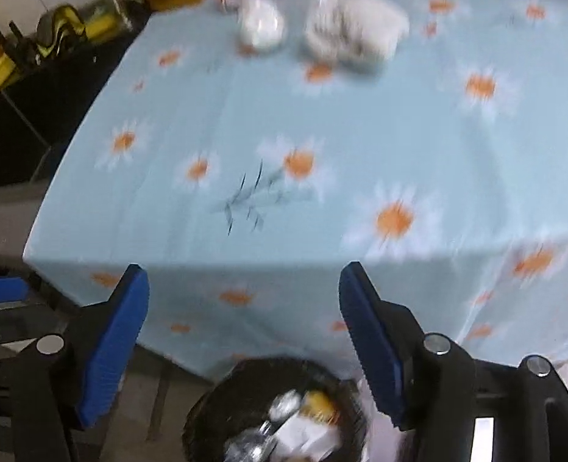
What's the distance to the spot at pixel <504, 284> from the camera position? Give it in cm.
Seen from the camera, the spot at pixel <504, 284> lies at a depth of 21 centimetres.
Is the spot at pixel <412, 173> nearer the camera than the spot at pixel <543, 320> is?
yes
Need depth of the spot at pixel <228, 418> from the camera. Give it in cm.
The range from the camera to the spot at pixel <228, 418> is 53 centimetres.
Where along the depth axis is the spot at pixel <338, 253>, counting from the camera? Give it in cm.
Seen from the camera, the spot at pixel <338, 253> lies at a depth of 20 centimetres.
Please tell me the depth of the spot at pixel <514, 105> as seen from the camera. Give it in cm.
The scene depth at the spot at pixel <514, 105> is 22 centimetres.
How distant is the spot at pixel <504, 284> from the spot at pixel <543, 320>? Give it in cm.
The spot at pixel <543, 320> and the spot at pixel <504, 284> are 13 centimetres apart.
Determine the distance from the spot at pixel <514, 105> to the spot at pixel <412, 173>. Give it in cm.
The segment joining the spot at pixel <514, 105> and the spot at pixel <412, 173> has a length of 10 centimetres.
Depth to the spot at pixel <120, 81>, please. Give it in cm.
Measured from the camera, the spot at pixel <120, 81> is 38 centimetres away.
